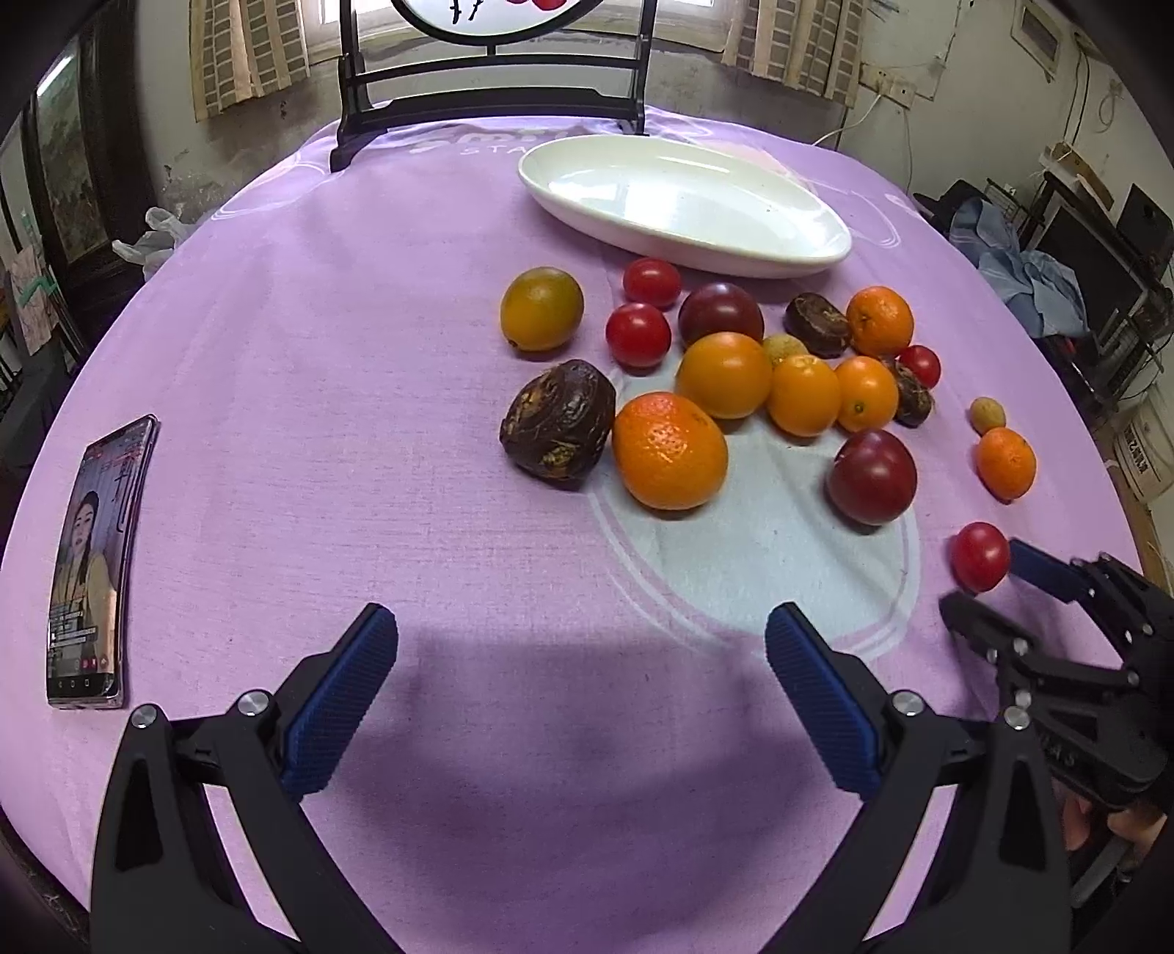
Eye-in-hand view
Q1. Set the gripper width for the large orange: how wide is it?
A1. Approx. 3.9 cm

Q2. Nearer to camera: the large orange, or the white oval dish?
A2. The large orange

